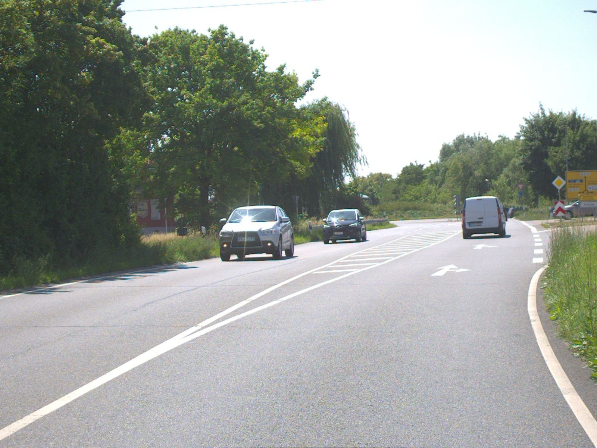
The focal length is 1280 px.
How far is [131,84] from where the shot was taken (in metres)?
32.7

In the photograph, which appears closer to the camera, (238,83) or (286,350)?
(286,350)

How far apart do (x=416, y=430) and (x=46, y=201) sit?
2312 cm

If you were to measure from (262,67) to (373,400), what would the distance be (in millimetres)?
61554

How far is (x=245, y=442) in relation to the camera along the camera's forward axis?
26.3 feet

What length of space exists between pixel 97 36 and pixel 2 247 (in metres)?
5.50

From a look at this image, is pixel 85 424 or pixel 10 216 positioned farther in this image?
pixel 10 216

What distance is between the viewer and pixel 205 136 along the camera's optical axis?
71.6 m

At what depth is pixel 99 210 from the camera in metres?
34.4

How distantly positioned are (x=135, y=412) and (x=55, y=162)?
2175cm

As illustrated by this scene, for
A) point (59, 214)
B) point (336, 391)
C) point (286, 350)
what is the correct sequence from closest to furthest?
point (336, 391)
point (286, 350)
point (59, 214)

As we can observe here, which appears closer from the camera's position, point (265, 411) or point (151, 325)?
point (265, 411)

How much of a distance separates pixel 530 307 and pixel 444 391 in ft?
25.1

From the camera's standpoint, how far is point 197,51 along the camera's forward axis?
68430 mm

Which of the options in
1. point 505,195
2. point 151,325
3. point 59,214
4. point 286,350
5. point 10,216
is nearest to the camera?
point 286,350

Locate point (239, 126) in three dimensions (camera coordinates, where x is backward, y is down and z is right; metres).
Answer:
(-67.51, -5.14, -3.10)

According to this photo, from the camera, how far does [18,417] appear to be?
8.94 m

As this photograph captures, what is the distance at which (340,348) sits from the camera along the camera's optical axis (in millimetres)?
13031

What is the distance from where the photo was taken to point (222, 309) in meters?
17.8

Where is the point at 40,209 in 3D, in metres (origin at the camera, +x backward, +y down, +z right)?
(-29.91, -0.34, -6.03)

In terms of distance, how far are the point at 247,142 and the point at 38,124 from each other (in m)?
38.6

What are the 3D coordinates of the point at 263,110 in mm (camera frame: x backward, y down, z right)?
(-66236, -5856, -1791)

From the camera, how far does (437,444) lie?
8.04 m
